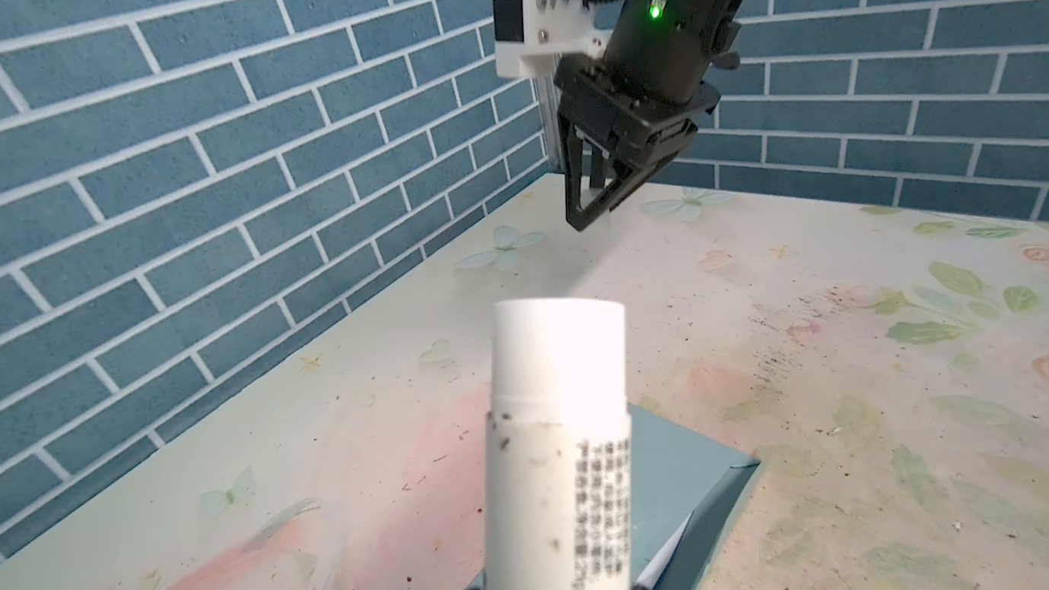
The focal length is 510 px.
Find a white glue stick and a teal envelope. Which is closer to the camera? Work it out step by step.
White glue stick: pixel (559, 425), depth ~ 7.4 cm
Teal envelope: pixel (690, 475), depth ~ 33.8 cm
Comparison: 7.4 < 33.8
Closer to the camera: white glue stick
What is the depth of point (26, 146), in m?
0.373
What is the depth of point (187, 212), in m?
0.461
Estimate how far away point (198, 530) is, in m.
0.380
